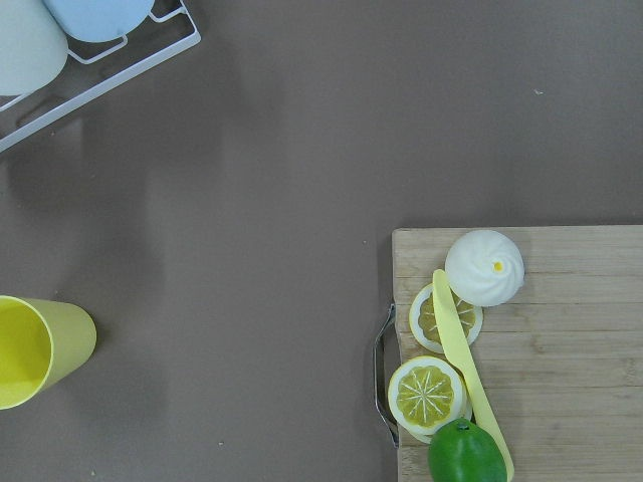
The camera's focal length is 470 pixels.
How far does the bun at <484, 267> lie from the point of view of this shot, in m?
Depth: 0.343 metres.
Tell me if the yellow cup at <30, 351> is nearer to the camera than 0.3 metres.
Nope.
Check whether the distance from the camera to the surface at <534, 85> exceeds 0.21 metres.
Yep.
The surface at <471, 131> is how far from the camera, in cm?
About 40.6 centimetres.
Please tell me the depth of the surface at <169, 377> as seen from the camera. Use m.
Estimated at 0.392 metres.
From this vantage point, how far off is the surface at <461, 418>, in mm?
Roughly 348 millimetres from the viewpoint.
